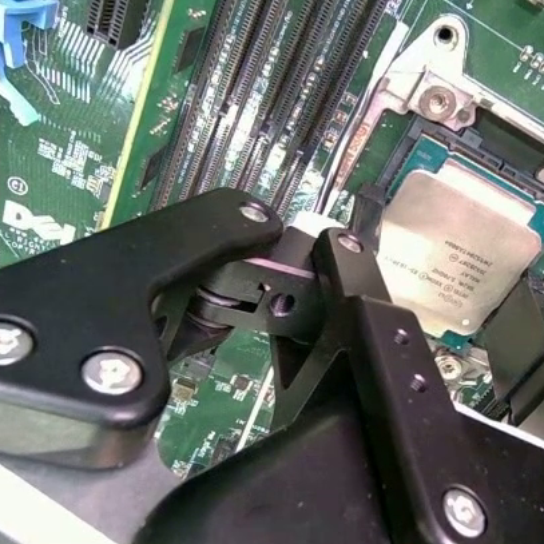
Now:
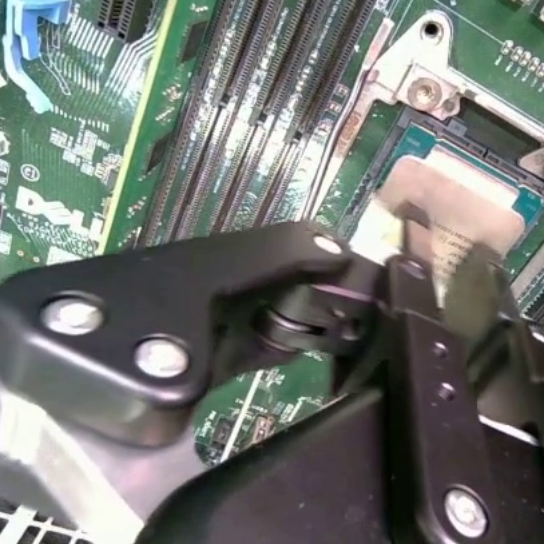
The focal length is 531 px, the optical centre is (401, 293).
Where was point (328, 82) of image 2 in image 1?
[334, 90]
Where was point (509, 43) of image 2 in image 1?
[529, 49]
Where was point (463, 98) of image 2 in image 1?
[478, 107]
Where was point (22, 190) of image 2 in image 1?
[9, 204]
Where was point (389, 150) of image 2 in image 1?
[399, 162]
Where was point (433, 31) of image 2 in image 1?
[447, 36]
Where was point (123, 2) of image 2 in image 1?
[114, 5]
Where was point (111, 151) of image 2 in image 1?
[103, 163]
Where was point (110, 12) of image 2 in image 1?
[100, 17]
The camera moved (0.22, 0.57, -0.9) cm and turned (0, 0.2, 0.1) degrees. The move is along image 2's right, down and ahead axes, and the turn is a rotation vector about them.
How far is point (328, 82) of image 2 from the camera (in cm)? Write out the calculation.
Match in image 1: (334, 90)
Lens distortion: small
Without the rotation = (334, 90) rotated by (0, -0.2, -0.1) degrees = (332, 90)
Shift in y = 90 - 82 = 8 px, too small to triangulate
Estimated depth ≈ 13.8 cm
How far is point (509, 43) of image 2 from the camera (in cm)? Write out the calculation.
Match in image 1: (529, 49)
Lens distortion: small
Without the rotation = (529, 49) rotated by (0, -0.2, -0.1) degrees = (527, 49)
Shift in x = 527 - 509 = 18 px
Pixels from centre = 527 - 401 = 126 px
Depth = (focal length · move right - pixels from centre · move ahead) / shift = (531 · 0.22 - 126 · (-0.9)) / 18 = (116.82 - (-113.4)) / 18 = 230.22 / 18 = 12.8 cm
